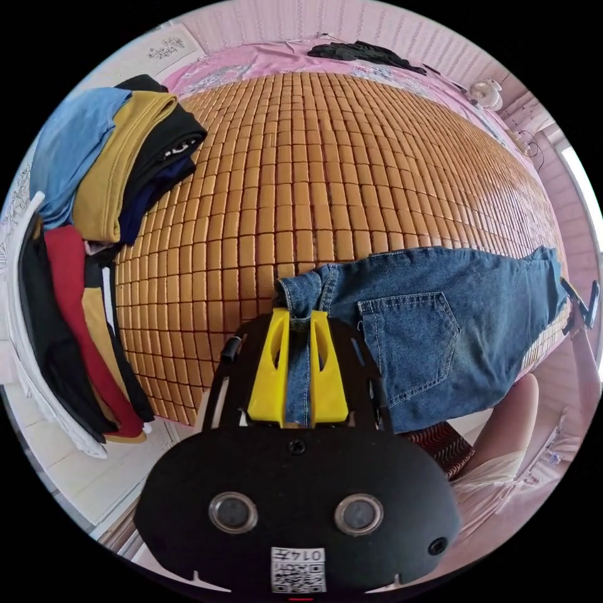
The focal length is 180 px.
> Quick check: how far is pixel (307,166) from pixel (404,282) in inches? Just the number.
8.6
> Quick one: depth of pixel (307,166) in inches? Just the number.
8.5
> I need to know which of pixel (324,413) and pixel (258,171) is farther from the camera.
pixel (258,171)
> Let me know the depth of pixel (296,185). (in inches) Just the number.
8.5
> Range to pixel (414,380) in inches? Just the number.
8.1
